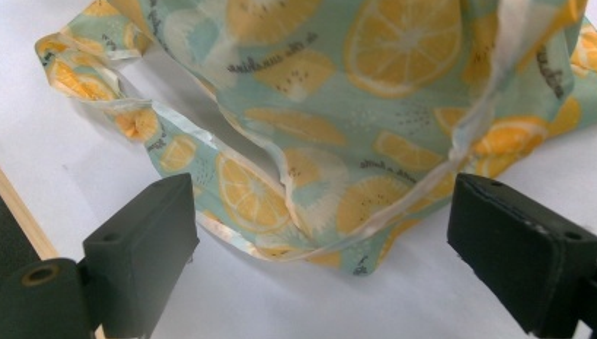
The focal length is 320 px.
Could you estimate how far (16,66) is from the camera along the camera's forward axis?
25.4cm

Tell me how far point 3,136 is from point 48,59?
0.257 ft

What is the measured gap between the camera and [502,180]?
16.6cm

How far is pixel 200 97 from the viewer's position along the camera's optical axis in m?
0.21

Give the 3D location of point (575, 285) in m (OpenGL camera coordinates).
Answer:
(0.052, -0.022, -0.059)

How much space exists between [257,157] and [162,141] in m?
0.06

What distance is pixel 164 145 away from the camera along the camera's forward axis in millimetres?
187

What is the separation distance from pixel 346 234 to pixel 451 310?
64 millimetres

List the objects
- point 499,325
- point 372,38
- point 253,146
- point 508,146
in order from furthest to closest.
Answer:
point 253,146, point 499,325, point 508,146, point 372,38

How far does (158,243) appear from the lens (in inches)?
2.87

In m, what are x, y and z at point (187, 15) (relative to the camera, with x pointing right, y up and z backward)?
(-0.043, 0.059, -0.120)

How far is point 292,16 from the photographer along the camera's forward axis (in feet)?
0.34

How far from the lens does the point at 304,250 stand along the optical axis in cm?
15.8

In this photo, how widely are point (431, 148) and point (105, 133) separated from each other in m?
0.21

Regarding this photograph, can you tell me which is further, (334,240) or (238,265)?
(238,265)

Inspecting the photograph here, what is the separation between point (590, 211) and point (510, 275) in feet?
0.42

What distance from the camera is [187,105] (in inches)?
8.36

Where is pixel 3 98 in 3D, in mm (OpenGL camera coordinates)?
(-234, 56, -247)

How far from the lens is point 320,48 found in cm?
10.6

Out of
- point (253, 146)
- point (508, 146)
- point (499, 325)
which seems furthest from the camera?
point (253, 146)

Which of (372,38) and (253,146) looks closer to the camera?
(372,38)

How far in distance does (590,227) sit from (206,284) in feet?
0.64

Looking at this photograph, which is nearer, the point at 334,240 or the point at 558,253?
the point at 558,253
